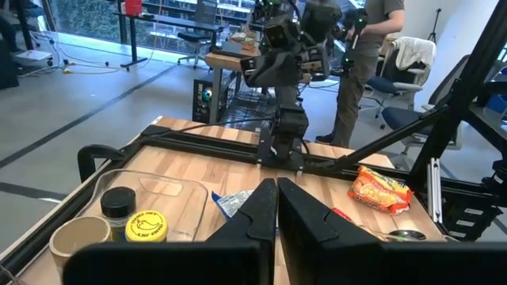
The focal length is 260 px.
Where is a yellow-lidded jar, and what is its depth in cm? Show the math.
Location: (146, 224)
Edges: (126, 226), (167, 226)
Span in the image = 167 - 126 = 41 px
Real span: about 4.8 cm
Depth = focal length * real span / span in the image = 260 * 4.8 / 41 = 30.4 cm
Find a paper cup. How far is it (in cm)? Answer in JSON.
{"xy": [85, 230], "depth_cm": 29.3}
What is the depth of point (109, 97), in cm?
300.5
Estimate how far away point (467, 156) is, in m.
2.940
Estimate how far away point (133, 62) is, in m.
4.237
